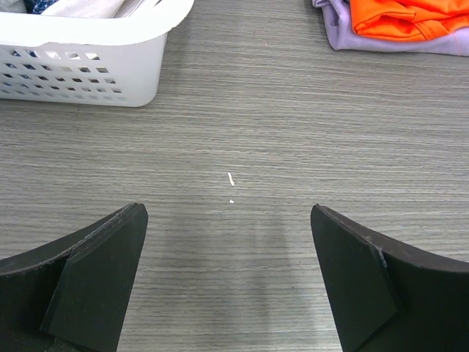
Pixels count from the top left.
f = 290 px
**Question:** If every pixel's x were replaced by width minus x, which side would the white basket at pixel <57, 59> land on, right or left?
**Answer:** right

**Question:** Rotating the image by a half turn, which half holds the orange shirt at pixel <390, 20>, left or right?
**Answer:** left

